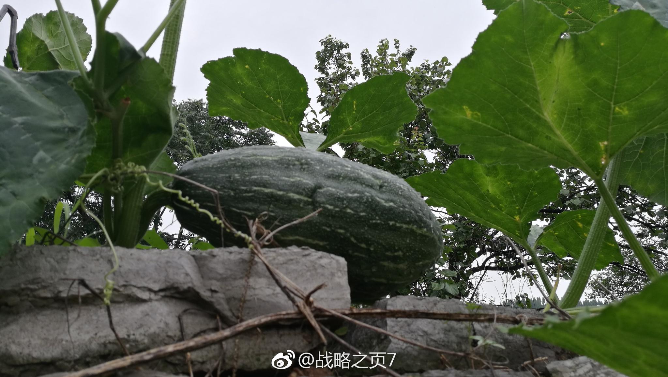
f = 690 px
Planning a pinch grasp on the green vine stem at pixel 592,242: how wide is it (centimetres)? Round it. Return JSON. -> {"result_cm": 2}
What's the distance to the large green leaf at pixel 492,193 from the camera position (centimetres)? Round it. Return JSON. -> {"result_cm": 83}
distance from camera to the green vine stem at pixel 592,242 (centimetres)? Round it. Return JSON. -> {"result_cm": 79}
How far into the scene is the green striped squash at pixel 307,188, counting from the camera (centimetres)? Round it. Return JSON. -> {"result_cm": 76}
